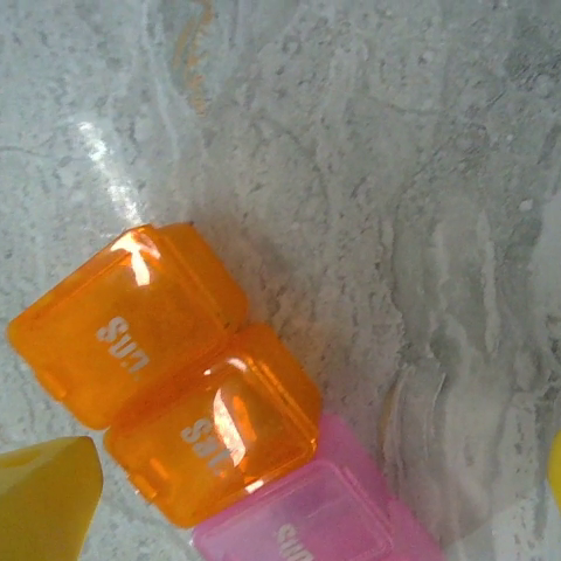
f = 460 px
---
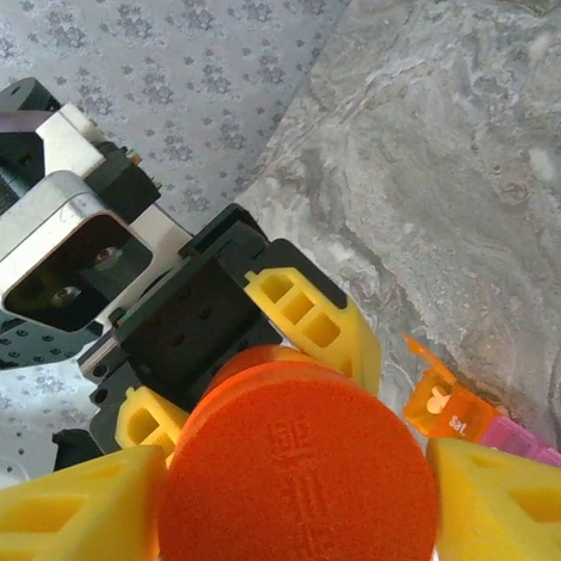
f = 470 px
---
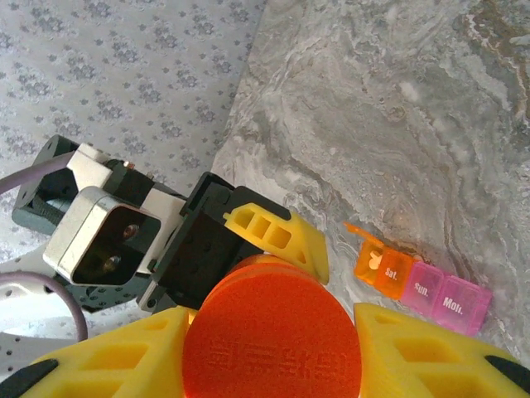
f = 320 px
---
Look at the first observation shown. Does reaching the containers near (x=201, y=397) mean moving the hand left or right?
left
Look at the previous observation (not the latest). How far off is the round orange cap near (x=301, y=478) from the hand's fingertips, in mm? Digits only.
15
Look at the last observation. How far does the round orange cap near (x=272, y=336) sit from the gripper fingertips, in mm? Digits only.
10
